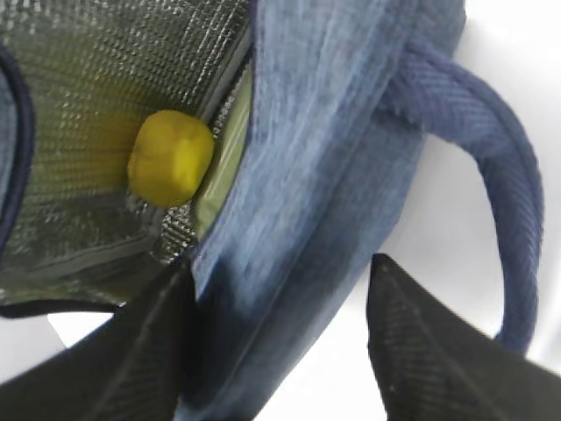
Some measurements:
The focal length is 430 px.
Prompt: What is the true 3D distance from the spot at pixel (443, 252) to the spot at pixel (58, 393) (centimetres)?
Response: Roughly 19.5 centimeters

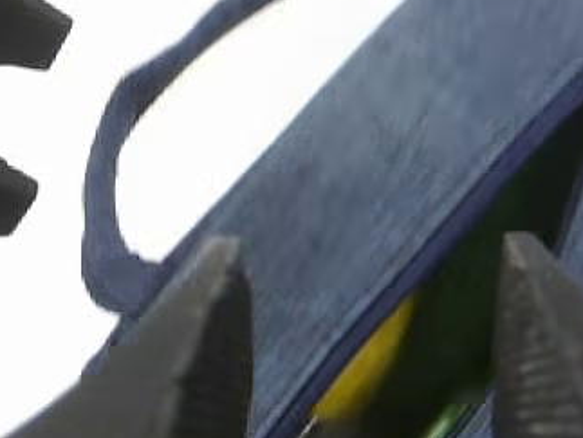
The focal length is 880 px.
Prompt: What is the true 3D distance from the spot at pixel (132, 2) to the spot at pixel (35, 404) (centimetres)?
Response: Roughly 22.2 centimeters

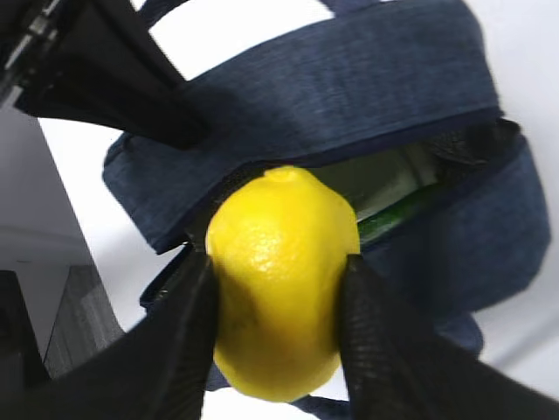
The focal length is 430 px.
Prompt: What is the true 3D distance from the yellow lemon at (279, 237) to the spot at pixel (352, 402) (centimetres)?
Response: Roughly 4.3 centimeters

